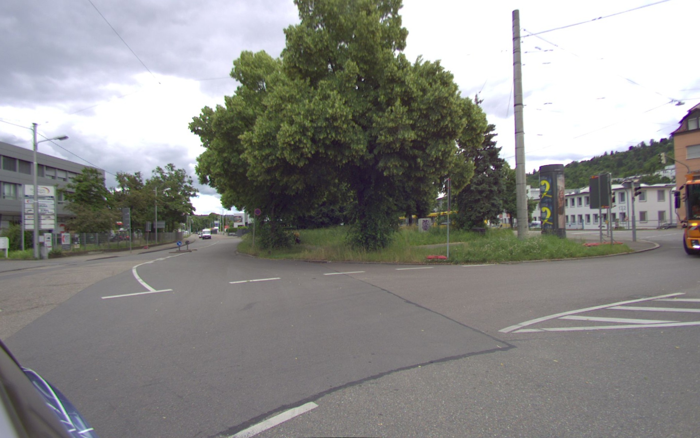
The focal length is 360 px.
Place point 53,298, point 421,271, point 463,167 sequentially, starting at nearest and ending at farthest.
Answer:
1. point 53,298
2. point 421,271
3. point 463,167

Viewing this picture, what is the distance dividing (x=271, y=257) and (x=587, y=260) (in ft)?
53.2

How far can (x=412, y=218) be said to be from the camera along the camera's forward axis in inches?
1465

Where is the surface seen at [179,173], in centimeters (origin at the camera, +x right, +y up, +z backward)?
(-3256, 841, -7173)

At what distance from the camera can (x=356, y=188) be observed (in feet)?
58.5

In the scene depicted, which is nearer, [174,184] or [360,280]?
[360,280]

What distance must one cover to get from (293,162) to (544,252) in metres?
11.7

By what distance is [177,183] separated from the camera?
71018 mm

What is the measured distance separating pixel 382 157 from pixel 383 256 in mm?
4248

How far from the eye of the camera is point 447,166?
51.5 ft

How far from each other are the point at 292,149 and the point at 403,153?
500cm

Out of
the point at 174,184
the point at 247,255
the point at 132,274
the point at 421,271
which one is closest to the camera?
the point at 421,271

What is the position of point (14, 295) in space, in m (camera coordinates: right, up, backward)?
(-8.65, -1.97, -9.54)

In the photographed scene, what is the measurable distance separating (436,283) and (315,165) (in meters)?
12.1

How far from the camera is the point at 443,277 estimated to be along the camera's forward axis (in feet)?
36.2

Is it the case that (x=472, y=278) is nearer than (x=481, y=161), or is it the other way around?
(x=472, y=278)

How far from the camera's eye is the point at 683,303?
636cm

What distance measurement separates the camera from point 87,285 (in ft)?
36.1

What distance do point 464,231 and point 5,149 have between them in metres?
54.3

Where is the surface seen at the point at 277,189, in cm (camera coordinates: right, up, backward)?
(-418, 174, -2281)

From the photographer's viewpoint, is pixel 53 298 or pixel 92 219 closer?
pixel 53 298

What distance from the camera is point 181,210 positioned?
6724 cm

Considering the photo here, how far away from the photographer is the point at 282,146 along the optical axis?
14.2 m
